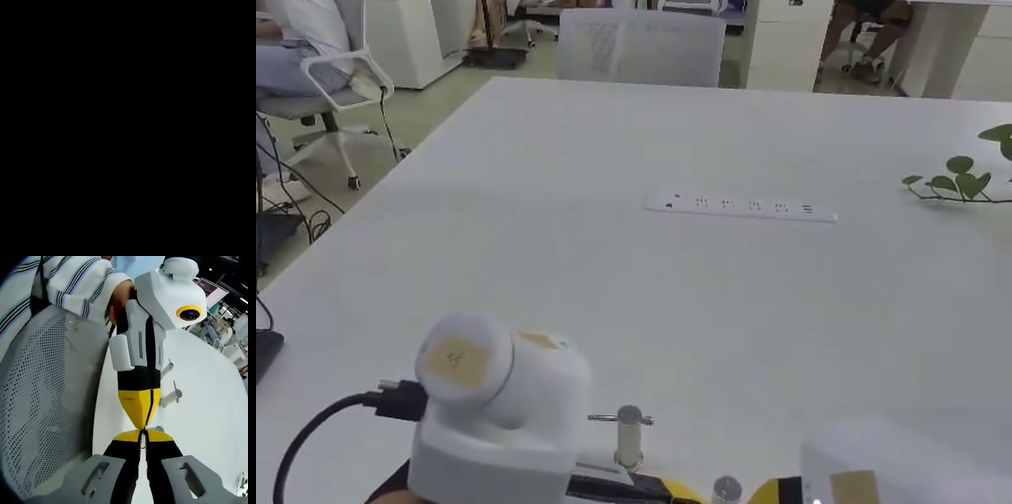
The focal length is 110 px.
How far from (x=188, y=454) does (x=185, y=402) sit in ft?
0.498

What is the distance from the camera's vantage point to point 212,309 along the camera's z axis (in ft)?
3.245

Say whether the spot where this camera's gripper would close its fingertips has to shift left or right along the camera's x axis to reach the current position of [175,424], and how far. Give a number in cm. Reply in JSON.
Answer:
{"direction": "right", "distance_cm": 9.9}

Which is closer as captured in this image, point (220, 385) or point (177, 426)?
point (177, 426)

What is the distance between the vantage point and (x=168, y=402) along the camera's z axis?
8.73 inches

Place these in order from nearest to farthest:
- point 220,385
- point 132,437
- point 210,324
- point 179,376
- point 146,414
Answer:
point 132,437
point 146,414
point 179,376
point 220,385
point 210,324

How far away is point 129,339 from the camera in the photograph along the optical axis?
0.299ft

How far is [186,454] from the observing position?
192 mm

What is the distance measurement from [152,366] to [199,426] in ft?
0.882

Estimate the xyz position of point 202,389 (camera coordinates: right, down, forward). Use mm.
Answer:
(279, 34, 316)

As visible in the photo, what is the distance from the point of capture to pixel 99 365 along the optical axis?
0.270 m

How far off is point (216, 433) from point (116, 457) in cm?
38.9

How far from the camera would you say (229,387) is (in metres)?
0.398

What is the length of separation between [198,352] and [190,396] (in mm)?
291

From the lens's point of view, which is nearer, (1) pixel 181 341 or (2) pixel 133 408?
(2) pixel 133 408

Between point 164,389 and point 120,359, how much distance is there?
21.4 cm

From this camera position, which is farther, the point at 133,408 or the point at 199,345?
the point at 199,345

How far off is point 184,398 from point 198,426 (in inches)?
3.77

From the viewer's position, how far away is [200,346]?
478 mm

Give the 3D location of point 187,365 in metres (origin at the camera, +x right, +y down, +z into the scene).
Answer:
(0.235, -0.057, 0.354)

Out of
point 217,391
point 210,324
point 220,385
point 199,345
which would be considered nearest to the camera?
point 217,391

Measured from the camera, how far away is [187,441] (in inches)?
8.29

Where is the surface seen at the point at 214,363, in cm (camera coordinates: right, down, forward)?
(49.4, -9.8, 44.9)

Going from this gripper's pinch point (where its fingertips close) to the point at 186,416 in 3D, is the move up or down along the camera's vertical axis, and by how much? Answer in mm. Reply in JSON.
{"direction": "down", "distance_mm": 36}

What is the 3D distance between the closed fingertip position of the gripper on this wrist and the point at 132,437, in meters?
0.041

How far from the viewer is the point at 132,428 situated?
0.206 m

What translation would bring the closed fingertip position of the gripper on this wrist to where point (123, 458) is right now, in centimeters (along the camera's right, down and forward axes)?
(-2.5, -1.4, -6.6)
